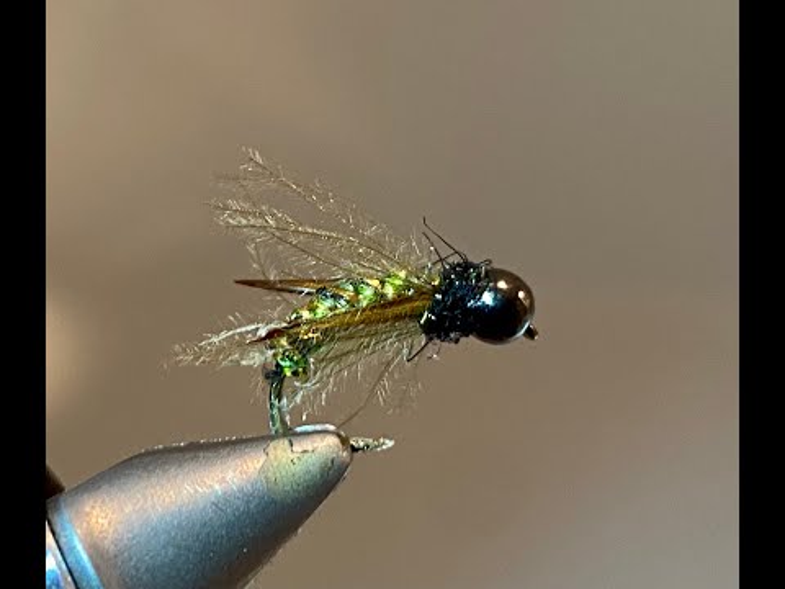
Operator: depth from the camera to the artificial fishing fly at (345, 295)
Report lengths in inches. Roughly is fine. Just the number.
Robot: 2
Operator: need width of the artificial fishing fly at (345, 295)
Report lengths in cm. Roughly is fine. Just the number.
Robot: 1
